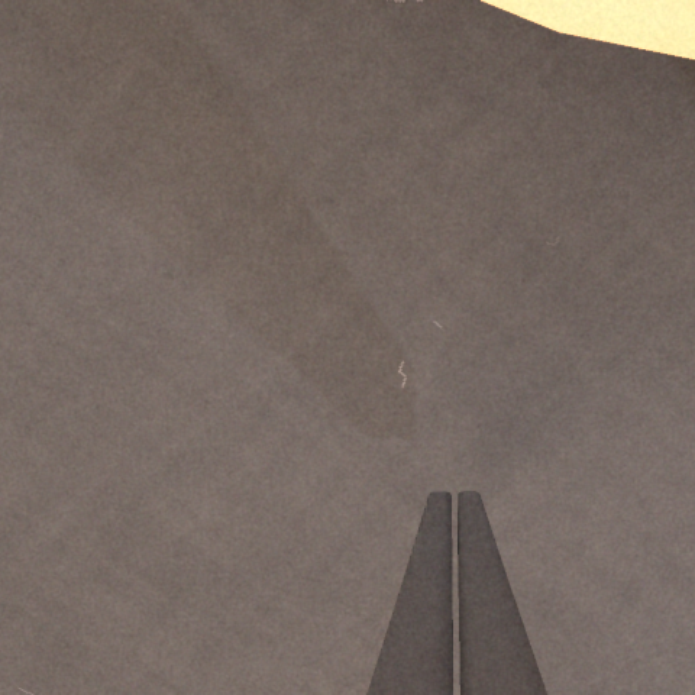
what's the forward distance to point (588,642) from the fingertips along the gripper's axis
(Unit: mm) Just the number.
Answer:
12
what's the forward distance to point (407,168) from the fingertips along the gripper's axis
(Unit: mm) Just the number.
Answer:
10
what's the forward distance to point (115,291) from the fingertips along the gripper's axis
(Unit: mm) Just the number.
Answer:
11
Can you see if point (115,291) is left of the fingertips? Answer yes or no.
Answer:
yes
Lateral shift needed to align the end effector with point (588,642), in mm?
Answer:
right by 24
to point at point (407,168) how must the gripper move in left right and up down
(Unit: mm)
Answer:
left by 6 and up by 50
